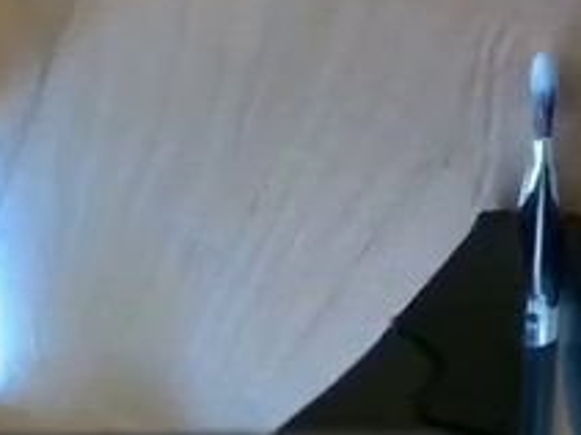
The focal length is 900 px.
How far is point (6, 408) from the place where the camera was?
0.566 feet

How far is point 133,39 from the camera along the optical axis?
0.368 ft

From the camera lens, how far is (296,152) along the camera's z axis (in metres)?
0.113

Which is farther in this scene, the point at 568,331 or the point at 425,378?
the point at 568,331

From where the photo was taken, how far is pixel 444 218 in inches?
4.37

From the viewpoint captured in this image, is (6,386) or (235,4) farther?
(6,386)

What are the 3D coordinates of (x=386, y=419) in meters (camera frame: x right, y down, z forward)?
(0.007, 0.013, 0.062)

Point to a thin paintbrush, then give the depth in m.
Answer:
(541, 122), 0.097 m

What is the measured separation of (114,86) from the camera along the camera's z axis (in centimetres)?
11.8

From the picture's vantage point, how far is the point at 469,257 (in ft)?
0.293

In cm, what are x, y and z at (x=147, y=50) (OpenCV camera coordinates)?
(-1.7, -2.1, 11.3)

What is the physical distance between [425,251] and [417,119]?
20mm

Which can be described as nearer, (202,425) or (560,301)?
(560,301)

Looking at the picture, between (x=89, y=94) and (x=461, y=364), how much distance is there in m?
0.070

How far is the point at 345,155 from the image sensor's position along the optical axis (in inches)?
4.36

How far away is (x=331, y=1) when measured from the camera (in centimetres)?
9.8

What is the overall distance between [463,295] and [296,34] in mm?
39
